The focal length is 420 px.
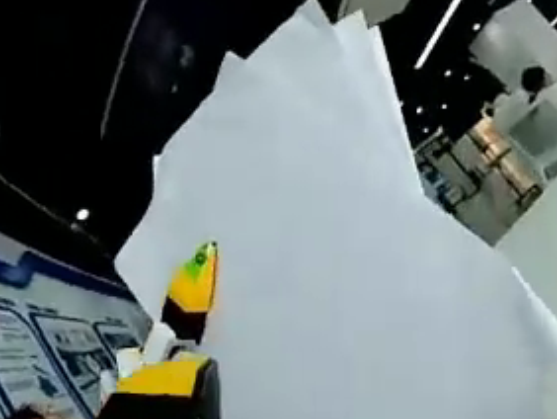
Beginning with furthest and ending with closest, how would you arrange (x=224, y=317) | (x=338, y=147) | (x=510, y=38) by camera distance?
(x=510, y=38), (x=224, y=317), (x=338, y=147)

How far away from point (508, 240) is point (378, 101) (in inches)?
17.05

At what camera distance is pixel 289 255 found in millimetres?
242

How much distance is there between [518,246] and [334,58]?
0.379 m

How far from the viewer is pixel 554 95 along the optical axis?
2.248m

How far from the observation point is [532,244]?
0.428m

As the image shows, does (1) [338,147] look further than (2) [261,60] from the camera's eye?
No

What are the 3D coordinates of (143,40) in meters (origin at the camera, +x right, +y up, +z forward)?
(-0.332, 0.362, 0.863)

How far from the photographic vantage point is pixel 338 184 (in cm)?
22.9

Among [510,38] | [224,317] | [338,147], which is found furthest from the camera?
[510,38]

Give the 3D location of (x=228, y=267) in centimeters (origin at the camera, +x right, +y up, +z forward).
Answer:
(-3.4, -3.8, 27.2)

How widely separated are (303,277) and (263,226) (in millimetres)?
41

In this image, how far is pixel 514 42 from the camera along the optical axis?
5.255 m

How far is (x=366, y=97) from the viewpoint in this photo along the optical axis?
0.760ft

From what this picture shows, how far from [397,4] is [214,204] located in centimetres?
388.4

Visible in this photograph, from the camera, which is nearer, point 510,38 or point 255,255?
point 255,255

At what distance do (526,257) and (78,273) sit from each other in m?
4.213

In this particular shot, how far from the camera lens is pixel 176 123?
921 millimetres

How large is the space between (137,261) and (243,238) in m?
0.123

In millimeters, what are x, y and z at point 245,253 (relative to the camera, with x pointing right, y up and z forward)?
(-21, -28, 263)

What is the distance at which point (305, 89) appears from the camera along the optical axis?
0.254m

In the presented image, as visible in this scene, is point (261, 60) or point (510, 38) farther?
point (510, 38)

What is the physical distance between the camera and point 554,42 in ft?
16.428
